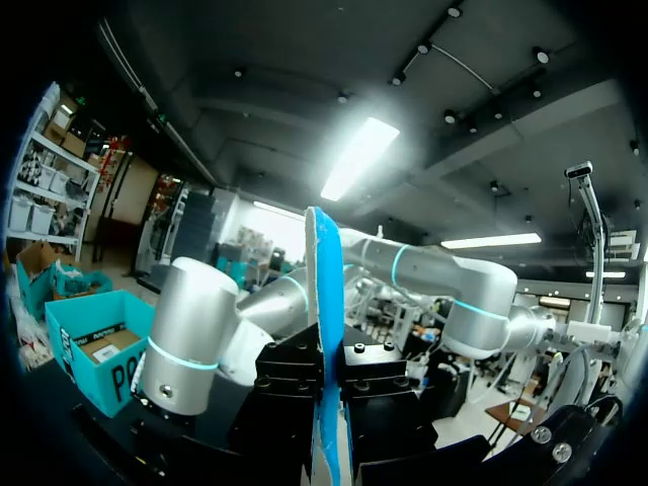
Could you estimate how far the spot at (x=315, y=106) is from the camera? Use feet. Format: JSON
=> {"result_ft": 7.1}
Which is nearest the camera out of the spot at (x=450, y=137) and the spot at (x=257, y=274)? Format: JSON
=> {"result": "spot at (x=450, y=137)"}
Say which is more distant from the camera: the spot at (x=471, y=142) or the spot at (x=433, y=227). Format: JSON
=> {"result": "spot at (x=433, y=227)"}
